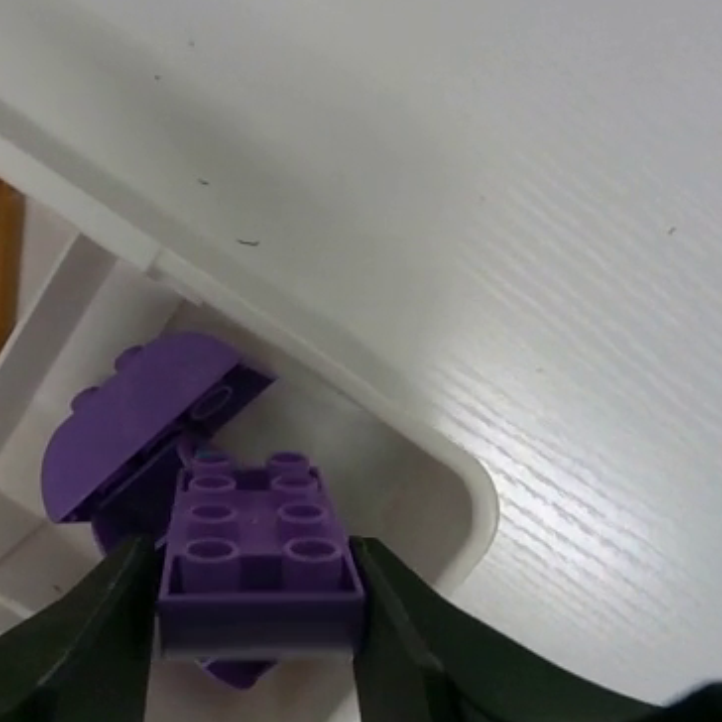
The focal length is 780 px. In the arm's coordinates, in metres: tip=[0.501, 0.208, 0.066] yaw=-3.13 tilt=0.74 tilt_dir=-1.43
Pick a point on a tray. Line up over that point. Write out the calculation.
Tray: pixel (112, 219)
Where the gripper would land: (249, 549)
Error right in the image ≈ -0.029 m
Error up in the image ≈ 0.064 m
Image right, in the arm's axes = (cos(yaw), sin(yaw)) = (cos(-3.13), sin(-3.13)) = (-1.000, -0.012)
Image up, in the arm's axes = (-sin(yaw), cos(yaw)) = (0.012, -1.000)
Move = error right × image right + error up × image up = -0.029 × (-1.000, -0.012) + 0.064 × (0.012, -1.000) = (0.030, -0.064) m
New position = tip + move = (0.501, 0.208) + (0.030, -0.064) = (0.531, 0.144) m
Length of the move = √(0.030² + (-0.064)²) = 0.071 m
Lined up already (within 0.02 m)? 0.071 ≥ 0.02, so no
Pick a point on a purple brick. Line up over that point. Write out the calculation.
Purple brick: pixel (254, 526)
Where the gripper would land: (249, 549)
Error right in the image ≈ 0.002 m
Error up in the image ≈ 0.006 m
Image right, in the arm's axes = (cos(yaw), sin(yaw)) = (cos(-3.13), sin(-3.13)) = (-1.000, -0.012)
Image up, in the arm's axes = (-sin(yaw), cos(yaw)) = (0.012, -1.000)
Move = error right × image right + error up × image up = 0.002 × (-1.000, -0.012) + 0.006 × (0.012, -1.000) = (-0.002, -0.006) m
New position = tip + move = (0.501, 0.208) + (-0.002, -0.006) = (0.499, 0.202) m
Length of the move = √((-0.002)² + (-0.006)²) = 0.006 m
Lined up already (within 0.02 m)? 0.006 < 0.02, so yes
